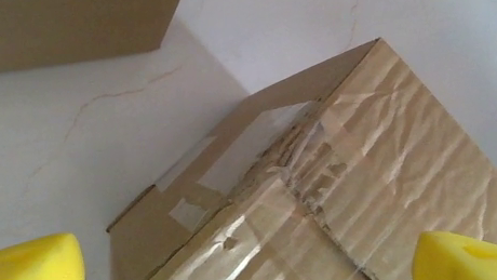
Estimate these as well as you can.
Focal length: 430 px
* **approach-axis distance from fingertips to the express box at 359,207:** 45 mm
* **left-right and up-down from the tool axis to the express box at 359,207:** 39 mm to the right; 25 mm down
